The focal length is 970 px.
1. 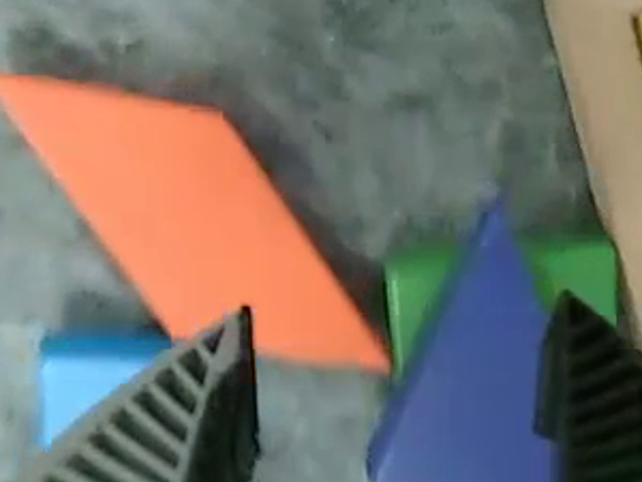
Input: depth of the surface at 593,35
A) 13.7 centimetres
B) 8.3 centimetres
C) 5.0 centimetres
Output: A
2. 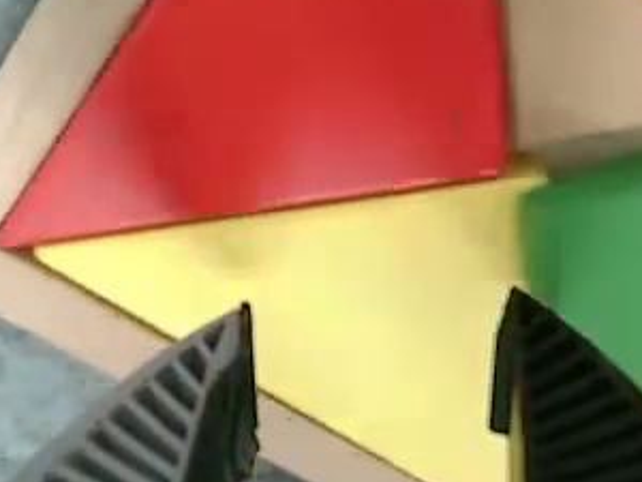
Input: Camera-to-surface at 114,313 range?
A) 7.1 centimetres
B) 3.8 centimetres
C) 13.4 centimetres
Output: C
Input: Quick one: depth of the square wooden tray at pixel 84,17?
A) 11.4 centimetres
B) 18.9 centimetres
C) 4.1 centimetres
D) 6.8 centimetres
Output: A
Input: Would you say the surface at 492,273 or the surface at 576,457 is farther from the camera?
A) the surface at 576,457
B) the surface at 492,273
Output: B
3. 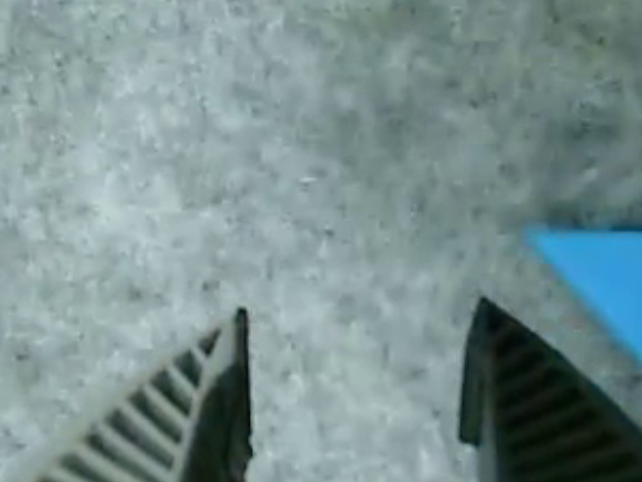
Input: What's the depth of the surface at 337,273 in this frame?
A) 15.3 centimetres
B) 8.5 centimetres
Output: A
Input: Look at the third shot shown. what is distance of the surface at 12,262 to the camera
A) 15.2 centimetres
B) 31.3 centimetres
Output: A
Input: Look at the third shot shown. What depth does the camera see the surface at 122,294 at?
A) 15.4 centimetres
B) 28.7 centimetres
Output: A
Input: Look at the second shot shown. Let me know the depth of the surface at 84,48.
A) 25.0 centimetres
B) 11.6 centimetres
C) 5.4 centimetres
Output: B
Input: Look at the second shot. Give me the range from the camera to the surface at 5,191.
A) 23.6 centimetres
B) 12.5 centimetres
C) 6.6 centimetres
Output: B
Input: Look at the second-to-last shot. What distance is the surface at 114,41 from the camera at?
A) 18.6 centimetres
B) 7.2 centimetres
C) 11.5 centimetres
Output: C
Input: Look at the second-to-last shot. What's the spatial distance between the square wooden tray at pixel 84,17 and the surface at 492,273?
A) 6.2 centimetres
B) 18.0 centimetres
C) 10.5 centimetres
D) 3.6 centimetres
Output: A
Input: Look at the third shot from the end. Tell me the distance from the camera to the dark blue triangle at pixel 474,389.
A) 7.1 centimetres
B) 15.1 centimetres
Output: B
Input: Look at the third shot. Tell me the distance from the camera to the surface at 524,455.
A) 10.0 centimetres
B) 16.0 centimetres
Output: A
